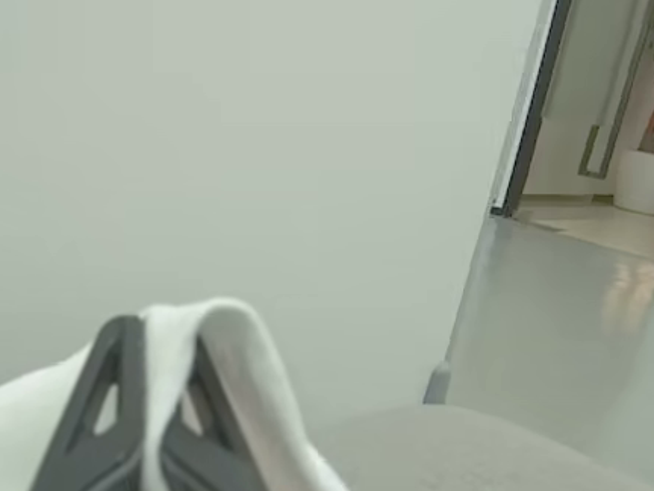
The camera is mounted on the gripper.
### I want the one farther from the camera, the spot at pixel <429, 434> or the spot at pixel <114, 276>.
The spot at pixel <114, 276>.

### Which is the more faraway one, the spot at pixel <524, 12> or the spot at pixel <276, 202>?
The spot at pixel <524, 12>.

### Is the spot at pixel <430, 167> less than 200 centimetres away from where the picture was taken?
Yes.

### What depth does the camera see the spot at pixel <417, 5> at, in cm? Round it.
~97 centimetres.

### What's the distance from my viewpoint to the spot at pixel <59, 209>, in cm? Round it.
~68 centimetres.

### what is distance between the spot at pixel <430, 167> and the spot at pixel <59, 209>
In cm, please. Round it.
~56 centimetres.

